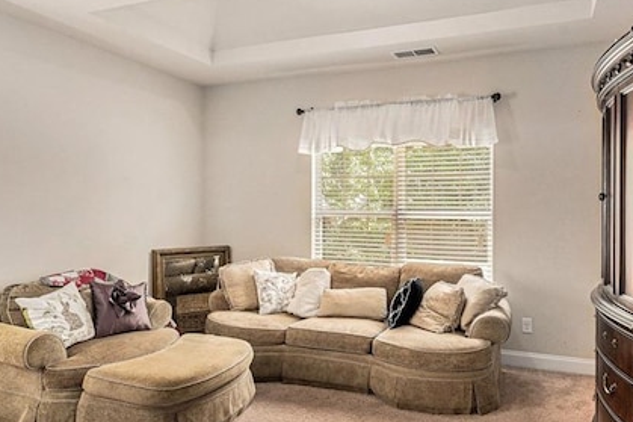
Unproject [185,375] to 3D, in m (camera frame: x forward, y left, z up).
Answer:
(2.84, 0.70, -0.90)

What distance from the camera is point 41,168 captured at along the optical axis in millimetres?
4002

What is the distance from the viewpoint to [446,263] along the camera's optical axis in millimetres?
4246

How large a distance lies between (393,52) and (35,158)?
2878 millimetres

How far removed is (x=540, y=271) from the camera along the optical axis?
3928 mm

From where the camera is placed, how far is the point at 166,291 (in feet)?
16.2

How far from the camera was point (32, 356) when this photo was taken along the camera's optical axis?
3009mm

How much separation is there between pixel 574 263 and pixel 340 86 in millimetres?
2662

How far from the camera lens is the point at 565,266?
151 inches

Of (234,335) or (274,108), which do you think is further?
(274,108)

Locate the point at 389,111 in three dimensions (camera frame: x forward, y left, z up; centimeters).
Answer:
(446, -67, 91)

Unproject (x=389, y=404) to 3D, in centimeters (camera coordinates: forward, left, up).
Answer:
(332, -50, -130)

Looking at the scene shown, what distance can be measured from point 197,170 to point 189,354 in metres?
2.74

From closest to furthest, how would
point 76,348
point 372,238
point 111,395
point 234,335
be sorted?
point 111,395 → point 76,348 → point 234,335 → point 372,238

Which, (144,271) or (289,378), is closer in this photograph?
(289,378)

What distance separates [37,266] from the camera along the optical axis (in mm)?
3970

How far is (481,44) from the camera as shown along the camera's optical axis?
383 centimetres

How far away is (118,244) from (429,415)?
3.05 metres

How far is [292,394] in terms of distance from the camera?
3.62 metres

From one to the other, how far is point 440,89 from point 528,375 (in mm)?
2513

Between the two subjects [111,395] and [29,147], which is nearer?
[111,395]

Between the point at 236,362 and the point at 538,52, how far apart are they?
3.31 metres

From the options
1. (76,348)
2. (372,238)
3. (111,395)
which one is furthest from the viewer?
(372,238)
